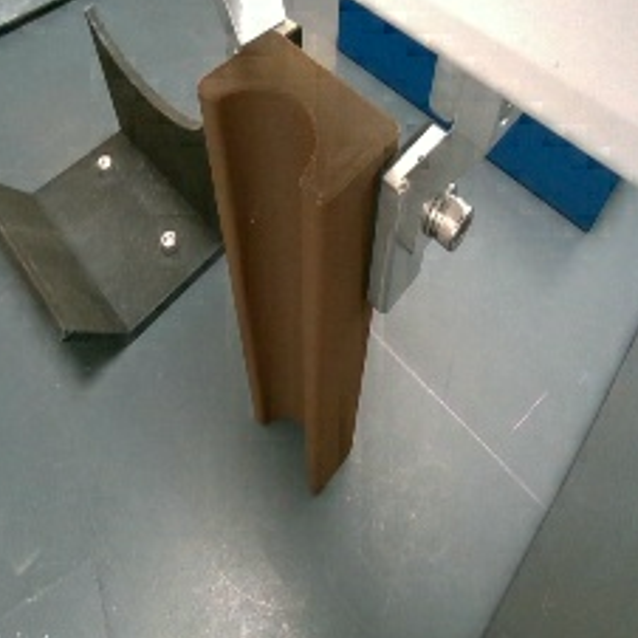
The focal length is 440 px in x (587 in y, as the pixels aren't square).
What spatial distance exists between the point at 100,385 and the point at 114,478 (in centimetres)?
4.3

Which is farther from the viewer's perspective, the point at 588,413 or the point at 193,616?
the point at 588,413

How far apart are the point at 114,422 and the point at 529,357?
0.766ft

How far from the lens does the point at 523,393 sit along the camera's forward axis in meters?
0.247

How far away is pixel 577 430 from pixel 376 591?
127 mm

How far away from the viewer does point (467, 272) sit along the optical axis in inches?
11.08

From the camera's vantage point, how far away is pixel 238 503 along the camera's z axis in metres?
0.217

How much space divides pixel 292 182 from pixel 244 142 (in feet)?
0.053

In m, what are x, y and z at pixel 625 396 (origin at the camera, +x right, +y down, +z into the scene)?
(0.158, 0.030, 0.231)

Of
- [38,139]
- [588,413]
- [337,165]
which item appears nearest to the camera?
[337,165]

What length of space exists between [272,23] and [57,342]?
0.654 ft

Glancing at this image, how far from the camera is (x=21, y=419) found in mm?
231

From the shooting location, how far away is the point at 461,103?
9.9 centimetres

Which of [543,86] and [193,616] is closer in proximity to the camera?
[543,86]

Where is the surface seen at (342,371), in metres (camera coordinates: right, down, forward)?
(0.008, 0.014, 0.156)

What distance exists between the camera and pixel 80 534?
0.208 meters

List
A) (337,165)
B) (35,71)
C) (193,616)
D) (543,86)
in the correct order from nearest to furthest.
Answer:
(543,86) < (337,165) < (193,616) < (35,71)

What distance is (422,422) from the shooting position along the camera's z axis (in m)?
0.238

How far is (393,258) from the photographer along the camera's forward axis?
0.387ft

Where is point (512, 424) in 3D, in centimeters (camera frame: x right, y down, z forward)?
(10.4, 4.3, 23.9)

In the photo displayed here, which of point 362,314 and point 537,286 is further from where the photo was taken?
point 537,286

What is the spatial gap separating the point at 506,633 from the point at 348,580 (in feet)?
0.221

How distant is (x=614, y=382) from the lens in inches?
9.46
